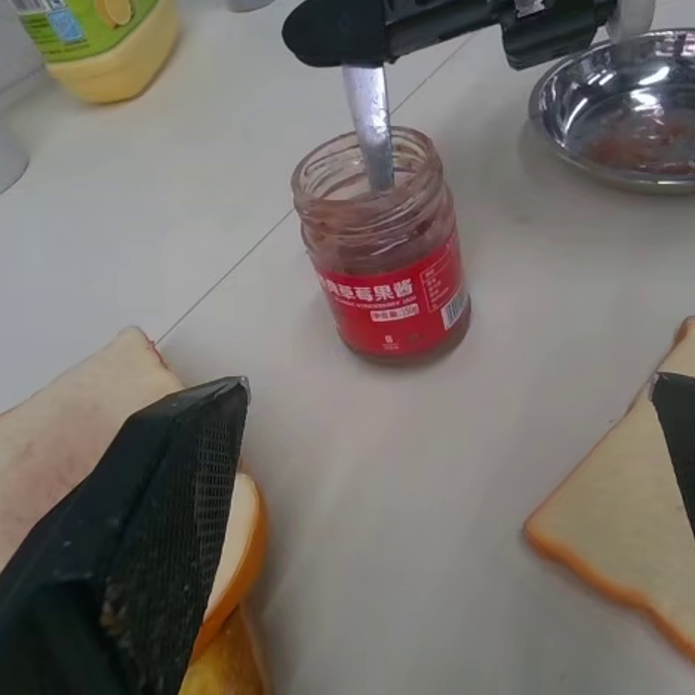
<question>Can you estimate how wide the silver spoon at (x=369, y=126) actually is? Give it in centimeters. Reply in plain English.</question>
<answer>In reality, the silver spoon at (x=369, y=126) is 1.2 centimetres wide.</answer>
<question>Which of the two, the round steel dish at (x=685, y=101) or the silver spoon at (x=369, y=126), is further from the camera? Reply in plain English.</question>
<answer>Measured from the camera, the farther of the round steel dish at (x=685, y=101) and the silver spoon at (x=369, y=126) is the round steel dish.</answer>
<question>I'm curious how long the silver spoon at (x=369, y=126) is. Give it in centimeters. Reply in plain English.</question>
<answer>The length of the silver spoon at (x=369, y=126) is about 4.0 centimetres.</answer>
